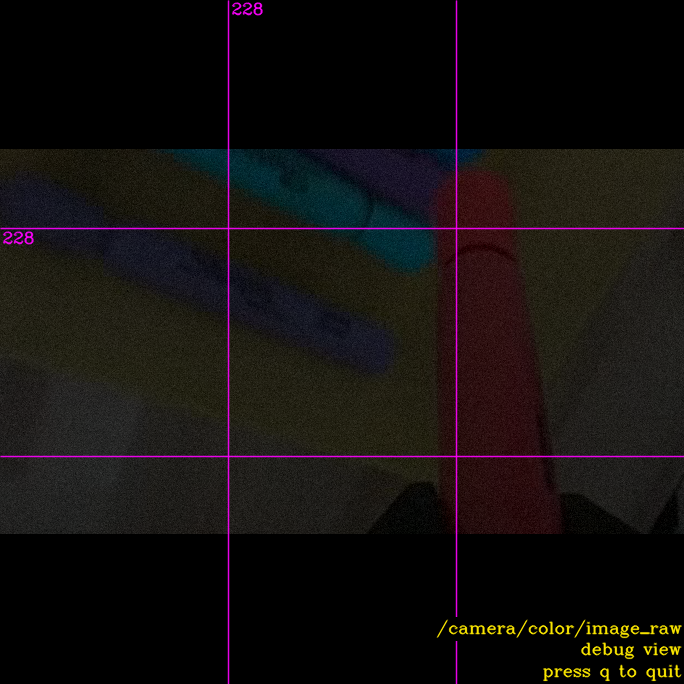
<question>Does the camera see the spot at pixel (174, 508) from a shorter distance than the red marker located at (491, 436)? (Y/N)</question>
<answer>N</answer>
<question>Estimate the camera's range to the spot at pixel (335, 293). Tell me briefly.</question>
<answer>About 24.3 cm.</answer>
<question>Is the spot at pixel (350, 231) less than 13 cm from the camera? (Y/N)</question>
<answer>N</answer>
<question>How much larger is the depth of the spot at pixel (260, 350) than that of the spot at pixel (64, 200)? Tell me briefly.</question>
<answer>Roughly 3.9 cm.</answer>
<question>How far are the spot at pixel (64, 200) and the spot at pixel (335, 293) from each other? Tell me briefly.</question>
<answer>approx 8.7 cm</answer>
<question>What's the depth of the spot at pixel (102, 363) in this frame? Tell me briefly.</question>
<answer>Roughly 18.0 cm from the viewpoint.</answer>
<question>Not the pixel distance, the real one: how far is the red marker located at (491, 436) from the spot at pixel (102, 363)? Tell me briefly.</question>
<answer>Estimated: 11.2 cm.</answer>
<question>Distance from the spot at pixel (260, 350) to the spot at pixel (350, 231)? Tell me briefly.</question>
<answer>Roughly 4.7 cm.</answer>
